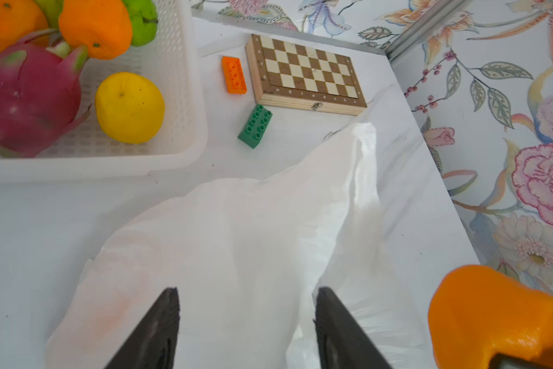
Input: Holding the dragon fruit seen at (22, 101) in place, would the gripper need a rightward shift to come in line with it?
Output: no
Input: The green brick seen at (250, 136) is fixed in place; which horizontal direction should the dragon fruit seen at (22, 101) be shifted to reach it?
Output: right
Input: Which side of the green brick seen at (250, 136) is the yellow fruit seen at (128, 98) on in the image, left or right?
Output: left
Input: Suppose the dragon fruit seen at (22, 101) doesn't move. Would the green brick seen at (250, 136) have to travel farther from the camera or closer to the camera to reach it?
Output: closer
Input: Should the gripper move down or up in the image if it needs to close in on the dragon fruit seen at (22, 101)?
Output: up
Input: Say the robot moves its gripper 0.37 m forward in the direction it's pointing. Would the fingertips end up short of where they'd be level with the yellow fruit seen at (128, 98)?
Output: no
